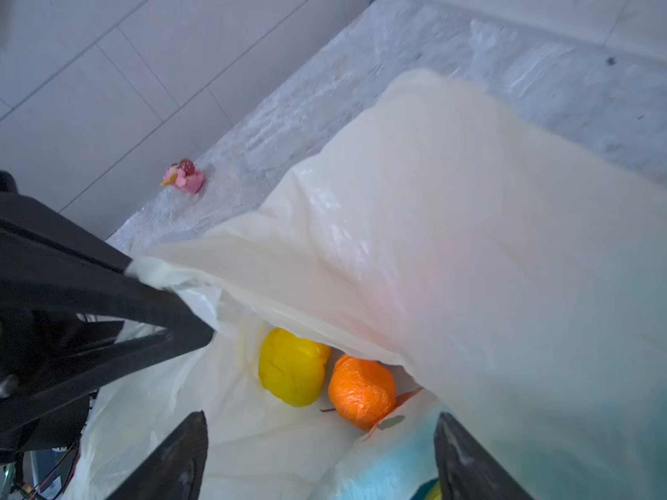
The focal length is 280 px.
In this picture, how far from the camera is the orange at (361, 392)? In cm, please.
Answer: Maybe 22.1 cm.
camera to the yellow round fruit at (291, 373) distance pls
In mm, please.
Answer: About 232 mm from the camera.
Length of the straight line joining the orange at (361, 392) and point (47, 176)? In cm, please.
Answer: Around 56.7 cm.
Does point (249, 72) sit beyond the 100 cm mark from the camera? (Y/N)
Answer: N
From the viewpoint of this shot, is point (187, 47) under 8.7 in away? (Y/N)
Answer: N
